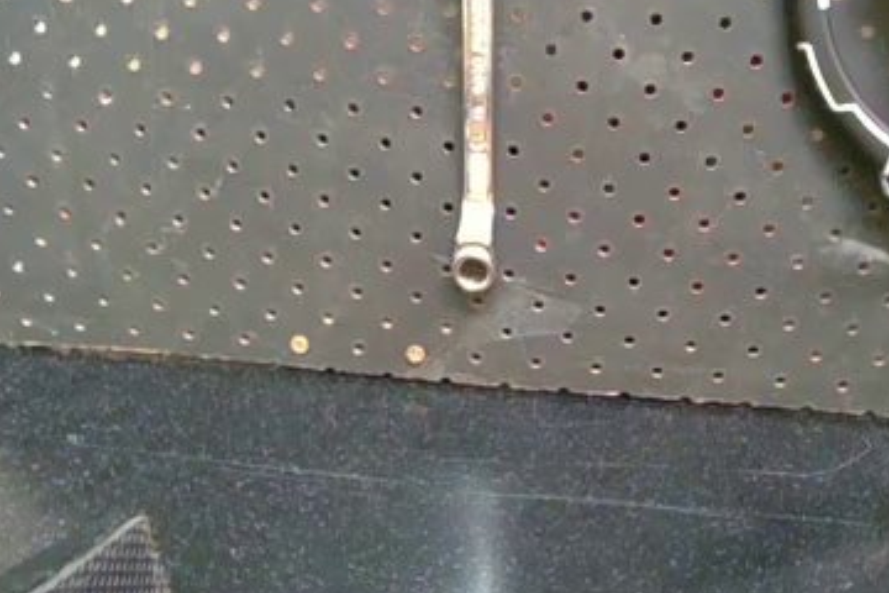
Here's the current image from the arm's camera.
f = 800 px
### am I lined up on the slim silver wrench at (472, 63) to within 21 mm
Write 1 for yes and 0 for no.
0

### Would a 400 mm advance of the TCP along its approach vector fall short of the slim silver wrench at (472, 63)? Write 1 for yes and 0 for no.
0

